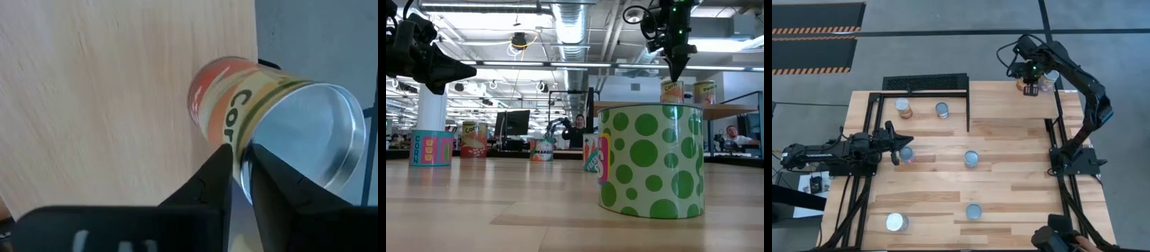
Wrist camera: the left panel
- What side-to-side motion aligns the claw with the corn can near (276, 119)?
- 1.8 centimeters right
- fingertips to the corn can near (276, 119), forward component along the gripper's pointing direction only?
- 1.6 centimeters
